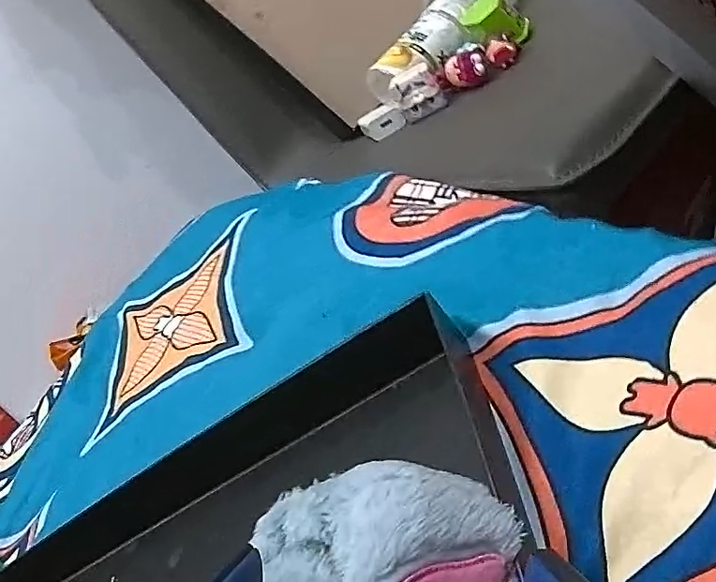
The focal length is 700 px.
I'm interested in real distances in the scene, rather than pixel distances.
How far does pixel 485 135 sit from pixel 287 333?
0.235 m

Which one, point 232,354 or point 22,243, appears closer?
point 232,354

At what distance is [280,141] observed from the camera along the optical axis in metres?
0.759

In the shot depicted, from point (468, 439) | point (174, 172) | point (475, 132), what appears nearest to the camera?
point (468, 439)

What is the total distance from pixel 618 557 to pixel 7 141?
5.106 feet

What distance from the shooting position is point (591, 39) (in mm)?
570

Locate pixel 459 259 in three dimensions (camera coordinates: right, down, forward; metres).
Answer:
(0.053, -0.017, 0.364)

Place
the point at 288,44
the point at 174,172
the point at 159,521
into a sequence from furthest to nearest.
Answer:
the point at 174,172, the point at 288,44, the point at 159,521

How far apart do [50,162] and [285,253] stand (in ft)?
3.929

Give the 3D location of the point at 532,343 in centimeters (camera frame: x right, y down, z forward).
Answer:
(7.2, 2.1, 28.4)

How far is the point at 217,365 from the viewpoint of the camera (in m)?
0.471

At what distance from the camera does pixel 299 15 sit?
0.740 metres

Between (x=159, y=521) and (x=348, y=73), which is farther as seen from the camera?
(x=348, y=73)

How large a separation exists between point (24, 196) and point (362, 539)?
1.509 metres

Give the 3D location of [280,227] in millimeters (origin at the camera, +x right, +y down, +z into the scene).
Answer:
(-60, -50, 542)

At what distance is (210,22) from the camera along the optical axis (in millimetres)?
724

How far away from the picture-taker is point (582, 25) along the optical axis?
23.92 inches

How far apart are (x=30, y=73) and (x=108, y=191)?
0.344 meters

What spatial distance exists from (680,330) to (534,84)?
37.4 centimetres

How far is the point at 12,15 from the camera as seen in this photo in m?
1.366

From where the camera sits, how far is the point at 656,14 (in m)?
0.372

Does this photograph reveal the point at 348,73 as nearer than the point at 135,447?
No

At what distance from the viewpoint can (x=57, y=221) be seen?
4.930ft
